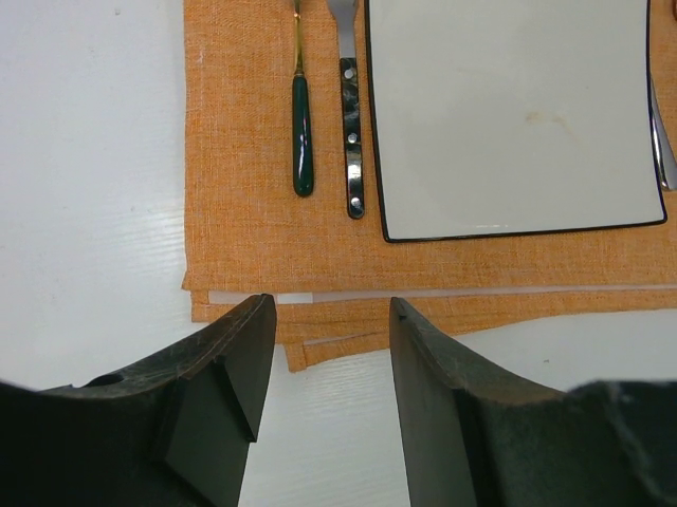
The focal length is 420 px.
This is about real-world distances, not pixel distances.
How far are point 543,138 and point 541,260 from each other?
0.092m

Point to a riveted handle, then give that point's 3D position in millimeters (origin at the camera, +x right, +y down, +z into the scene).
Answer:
(351, 138), at (6, -87, 301)

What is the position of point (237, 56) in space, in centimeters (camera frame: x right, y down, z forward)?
(-7.4, -14.2, 28.9)

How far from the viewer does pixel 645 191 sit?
1.028 feet

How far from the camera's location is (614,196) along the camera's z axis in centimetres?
31.3

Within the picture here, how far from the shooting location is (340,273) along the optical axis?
12.00 inches

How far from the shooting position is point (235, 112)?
291 millimetres

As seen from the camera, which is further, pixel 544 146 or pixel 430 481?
pixel 544 146

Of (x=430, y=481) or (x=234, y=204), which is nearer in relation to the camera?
(x=430, y=481)

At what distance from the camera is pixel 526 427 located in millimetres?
43

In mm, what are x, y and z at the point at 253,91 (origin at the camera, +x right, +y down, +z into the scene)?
(-63, -118, 291)

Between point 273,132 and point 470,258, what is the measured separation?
0.564 feet

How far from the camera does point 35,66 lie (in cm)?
29.1

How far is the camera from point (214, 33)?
0.935 ft

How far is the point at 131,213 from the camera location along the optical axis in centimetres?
29.8

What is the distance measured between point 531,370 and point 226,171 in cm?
27.9

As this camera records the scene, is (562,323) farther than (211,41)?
Yes

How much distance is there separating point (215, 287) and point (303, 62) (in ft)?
0.572
